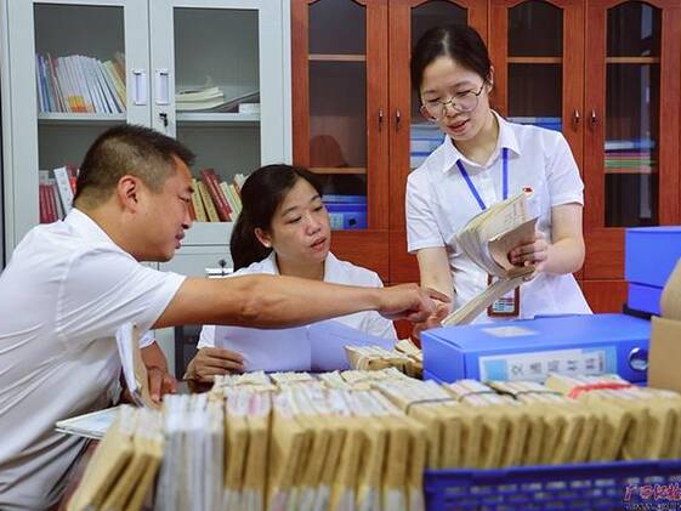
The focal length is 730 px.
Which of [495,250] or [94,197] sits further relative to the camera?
[94,197]

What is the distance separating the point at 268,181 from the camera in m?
1.83

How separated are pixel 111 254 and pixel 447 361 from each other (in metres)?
0.59

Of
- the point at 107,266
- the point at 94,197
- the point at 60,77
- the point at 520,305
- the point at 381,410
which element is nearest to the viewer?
the point at 381,410

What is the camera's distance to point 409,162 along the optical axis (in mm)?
2602

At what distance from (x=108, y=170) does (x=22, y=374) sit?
0.41 metres

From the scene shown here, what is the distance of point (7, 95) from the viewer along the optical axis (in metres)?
2.42

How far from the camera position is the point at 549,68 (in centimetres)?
267

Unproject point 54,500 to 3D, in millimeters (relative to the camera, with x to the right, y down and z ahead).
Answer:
(-461, 395, 1168)

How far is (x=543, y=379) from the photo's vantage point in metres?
0.79

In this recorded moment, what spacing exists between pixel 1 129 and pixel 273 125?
0.91 metres

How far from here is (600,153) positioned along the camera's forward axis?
8.74 ft

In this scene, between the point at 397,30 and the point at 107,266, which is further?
the point at 397,30

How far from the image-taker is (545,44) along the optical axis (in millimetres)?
2657

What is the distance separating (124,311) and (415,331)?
1.80ft

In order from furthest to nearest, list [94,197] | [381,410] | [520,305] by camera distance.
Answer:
[520,305] > [94,197] > [381,410]

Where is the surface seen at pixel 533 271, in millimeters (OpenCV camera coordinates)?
(333, 27, 1253)

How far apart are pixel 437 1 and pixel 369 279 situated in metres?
1.20

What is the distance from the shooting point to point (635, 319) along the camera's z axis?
3.09 feet

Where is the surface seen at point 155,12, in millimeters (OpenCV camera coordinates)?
(-631, -830, 2480)

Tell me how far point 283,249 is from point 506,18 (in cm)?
137

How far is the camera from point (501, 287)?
124 cm

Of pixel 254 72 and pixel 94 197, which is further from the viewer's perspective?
pixel 254 72
